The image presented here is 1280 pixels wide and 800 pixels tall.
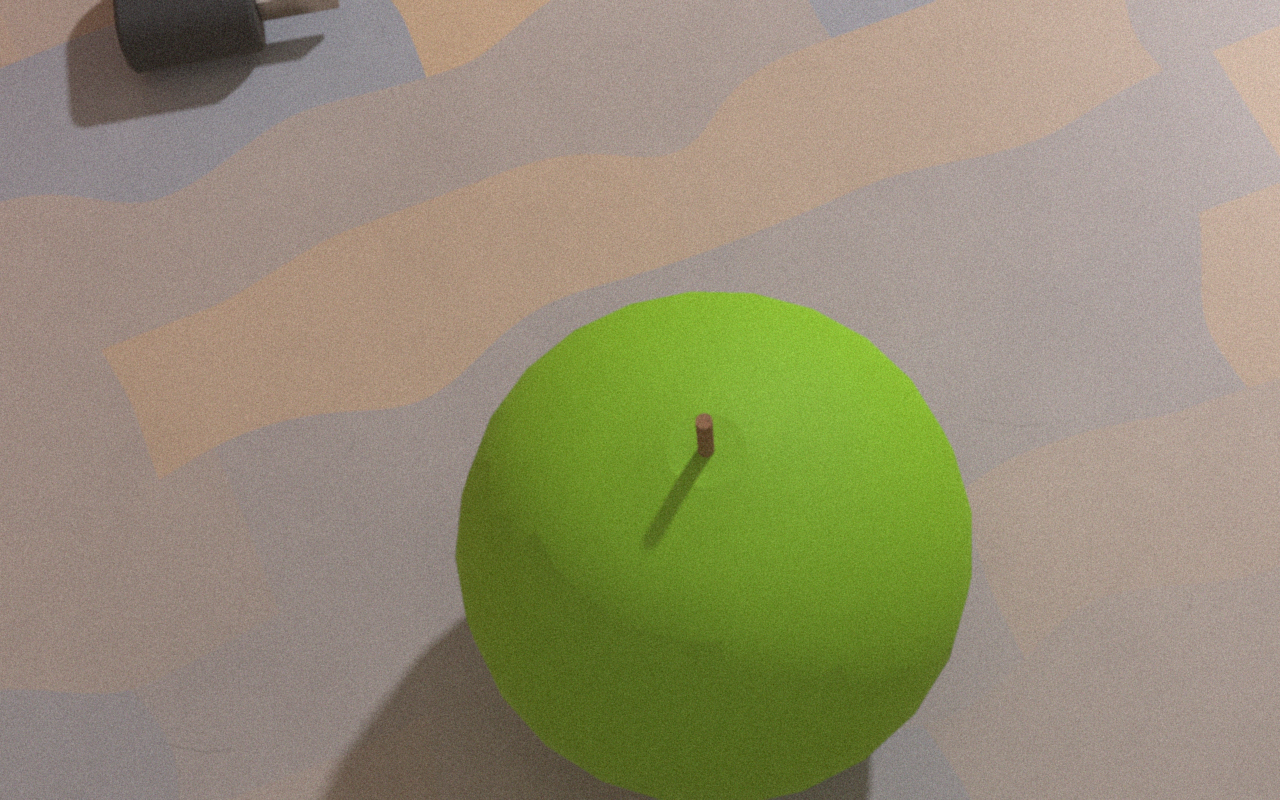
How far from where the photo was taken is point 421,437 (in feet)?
1.35

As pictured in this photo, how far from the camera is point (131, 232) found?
1.424 feet

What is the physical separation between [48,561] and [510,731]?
0.308 feet

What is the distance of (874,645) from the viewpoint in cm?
32.4

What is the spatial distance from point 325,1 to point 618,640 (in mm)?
183

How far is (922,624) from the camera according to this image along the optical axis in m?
0.33

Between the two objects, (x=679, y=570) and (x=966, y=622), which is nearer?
(x=679, y=570)

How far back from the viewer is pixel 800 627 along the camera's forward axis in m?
0.32

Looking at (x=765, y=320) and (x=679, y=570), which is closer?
(x=679, y=570)

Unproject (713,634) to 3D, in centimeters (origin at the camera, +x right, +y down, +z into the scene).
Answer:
(1.1, 3.4, 31.7)

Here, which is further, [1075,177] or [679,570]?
[1075,177]

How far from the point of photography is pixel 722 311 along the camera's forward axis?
340mm

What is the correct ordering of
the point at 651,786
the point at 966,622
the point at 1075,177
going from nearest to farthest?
the point at 651,786
the point at 966,622
the point at 1075,177

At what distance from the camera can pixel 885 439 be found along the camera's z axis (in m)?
0.33

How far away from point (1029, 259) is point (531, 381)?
122 millimetres

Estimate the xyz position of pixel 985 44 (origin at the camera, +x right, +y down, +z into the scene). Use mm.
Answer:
(70, -72, 441)

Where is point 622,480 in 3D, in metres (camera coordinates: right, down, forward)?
(-0.003, 0.012, 0.322)

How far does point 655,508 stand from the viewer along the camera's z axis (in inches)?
12.57

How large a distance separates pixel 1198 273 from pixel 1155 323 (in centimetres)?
1.4

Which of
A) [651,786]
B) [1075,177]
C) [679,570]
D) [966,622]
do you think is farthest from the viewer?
[1075,177]

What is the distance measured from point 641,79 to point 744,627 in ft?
0.53

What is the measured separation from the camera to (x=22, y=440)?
0.42m
